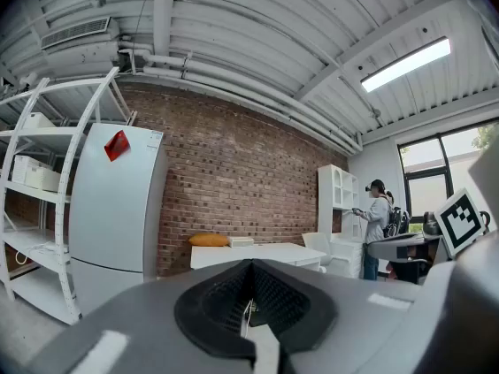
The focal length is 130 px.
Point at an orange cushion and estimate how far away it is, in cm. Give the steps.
Position in the image: (211, 240)
Opposite edges: (188, 240), (227, 240)
Size in the image = 227 - 188 = 39 px
Physical size ≈ 36.0 cm
Depth = focal length * physical size / size in the image = 130 * 36.0 / 39 = 120.0 cm
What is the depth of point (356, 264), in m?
1.485
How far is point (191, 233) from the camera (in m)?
1.264
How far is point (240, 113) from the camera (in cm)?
167.9
